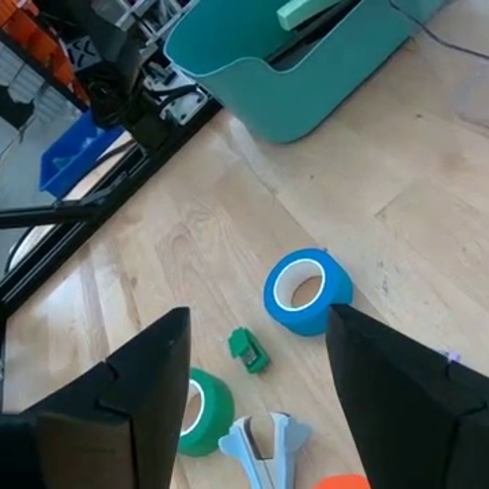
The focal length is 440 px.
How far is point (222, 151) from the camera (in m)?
0.533
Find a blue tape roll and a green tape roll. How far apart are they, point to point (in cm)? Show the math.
Blue tape roll: at (309, 264), depth: about 33.5 cm
Green tape roll: at (208, 416), depth: about 31.7 cm
Difference in the image plane: about 13.3 cm
Depth difference = 33.5 - 31.7 = 1.8 cm
Distance = sqrt(difference in the image plane^2 + depth difference^2) = sqrt(13.3^2 + 1.8^2) = 13.4 cm
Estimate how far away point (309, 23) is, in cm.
50.2
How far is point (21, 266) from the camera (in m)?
0.669
